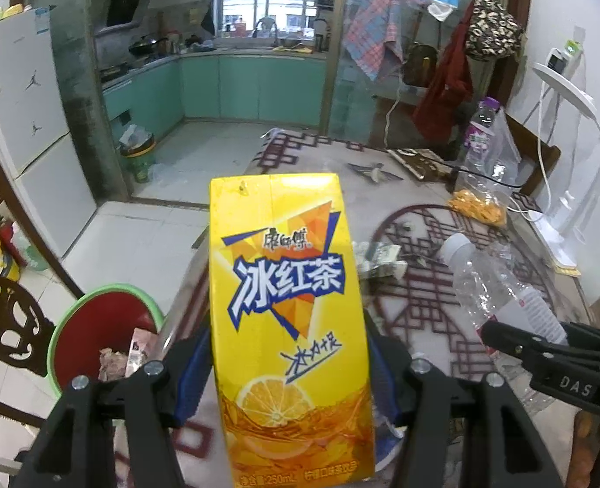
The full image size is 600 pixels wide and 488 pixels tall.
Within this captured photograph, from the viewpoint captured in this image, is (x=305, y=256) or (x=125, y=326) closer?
(x=305, y=256)

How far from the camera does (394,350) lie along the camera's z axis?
3.43 inches

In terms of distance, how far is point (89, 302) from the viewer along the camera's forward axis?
37.8cm

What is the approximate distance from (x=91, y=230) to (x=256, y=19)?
104.33 inches

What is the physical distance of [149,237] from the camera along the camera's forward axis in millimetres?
1359

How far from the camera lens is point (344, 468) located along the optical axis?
0.248ft

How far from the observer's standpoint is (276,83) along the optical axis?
2196 millimetres

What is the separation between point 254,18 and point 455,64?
2.528 metres

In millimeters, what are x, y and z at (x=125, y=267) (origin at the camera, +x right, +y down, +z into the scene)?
(-922, 124, 1202)

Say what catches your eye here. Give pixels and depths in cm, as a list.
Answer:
- bin (101, 321): 40.7 cm
- tea carton (285, 321): 9.2 cm

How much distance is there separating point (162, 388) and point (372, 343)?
0.074 m

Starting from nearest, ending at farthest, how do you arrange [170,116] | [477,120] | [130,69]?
[477,120] → [130,69] → [170,116]

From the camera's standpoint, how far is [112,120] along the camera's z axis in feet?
4.525

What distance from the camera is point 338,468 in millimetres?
76

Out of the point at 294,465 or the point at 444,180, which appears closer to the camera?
the point at 294,465

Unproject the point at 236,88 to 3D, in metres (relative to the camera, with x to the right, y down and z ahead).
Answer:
(-0.609, -1.525, 2.256)

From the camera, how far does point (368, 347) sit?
9.3 centimetres

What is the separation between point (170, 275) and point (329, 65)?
3.932ft
